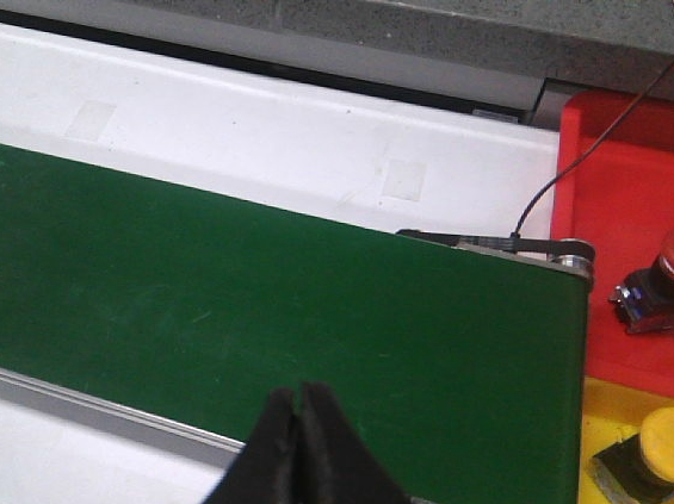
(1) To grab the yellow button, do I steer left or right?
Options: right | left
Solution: right
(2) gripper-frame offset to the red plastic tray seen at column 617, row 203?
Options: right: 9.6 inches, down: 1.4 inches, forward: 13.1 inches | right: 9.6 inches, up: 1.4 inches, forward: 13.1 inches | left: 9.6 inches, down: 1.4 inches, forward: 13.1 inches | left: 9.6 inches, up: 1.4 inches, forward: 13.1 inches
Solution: right: 9.6 inches, down: 1.4 inches, forward: 13.1 inches
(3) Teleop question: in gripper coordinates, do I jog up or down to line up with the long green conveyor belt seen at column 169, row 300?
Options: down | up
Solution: down
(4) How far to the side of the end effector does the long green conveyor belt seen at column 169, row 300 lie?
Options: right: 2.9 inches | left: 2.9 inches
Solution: left: 2.9 inches
